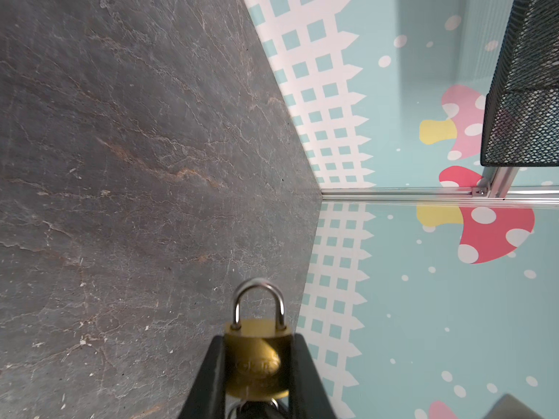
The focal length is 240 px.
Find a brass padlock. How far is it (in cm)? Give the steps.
Position in the image: (257, 339)
Edges: (224, 337), (290, 341)
Size in the image = √((290 − 224)² + (341 − 337)²) = 66 px
True size ≈ 2.3 cm
Distance from the camera = focal length × true size / size in the image = 240 × 2.3 / 66 = 8.4 cm
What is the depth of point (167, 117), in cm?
28.4
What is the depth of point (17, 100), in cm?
17.7
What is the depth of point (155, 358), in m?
0.282
